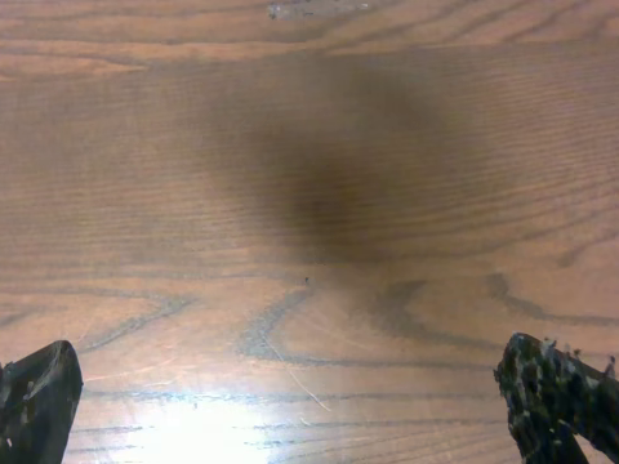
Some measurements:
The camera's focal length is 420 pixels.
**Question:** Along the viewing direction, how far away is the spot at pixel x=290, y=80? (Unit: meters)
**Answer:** 0.322 meters

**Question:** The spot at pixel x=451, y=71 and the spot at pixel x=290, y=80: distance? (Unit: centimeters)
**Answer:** 12.6 centimeters

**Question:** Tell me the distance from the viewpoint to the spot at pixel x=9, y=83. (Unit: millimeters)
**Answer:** 306 millimeters

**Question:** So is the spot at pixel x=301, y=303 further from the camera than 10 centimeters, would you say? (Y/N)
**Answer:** Y

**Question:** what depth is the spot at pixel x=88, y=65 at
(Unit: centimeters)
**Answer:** 31.4 centimeters

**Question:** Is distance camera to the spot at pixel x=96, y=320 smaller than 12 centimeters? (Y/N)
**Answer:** N

